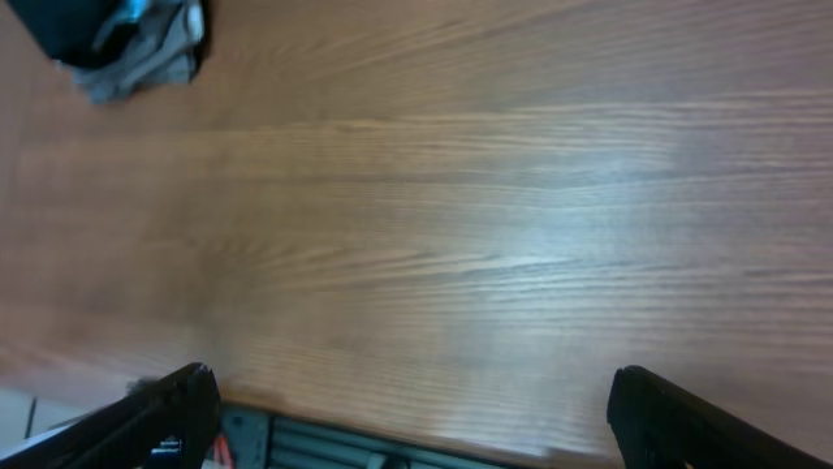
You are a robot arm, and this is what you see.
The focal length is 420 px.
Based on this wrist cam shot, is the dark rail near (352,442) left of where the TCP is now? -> yes
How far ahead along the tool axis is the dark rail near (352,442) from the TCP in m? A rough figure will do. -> 0.25
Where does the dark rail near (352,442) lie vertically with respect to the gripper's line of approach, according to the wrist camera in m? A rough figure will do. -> down by 0.33
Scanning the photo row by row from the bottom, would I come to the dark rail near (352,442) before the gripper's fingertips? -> yes
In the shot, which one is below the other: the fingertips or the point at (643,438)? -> the point at (643,438)
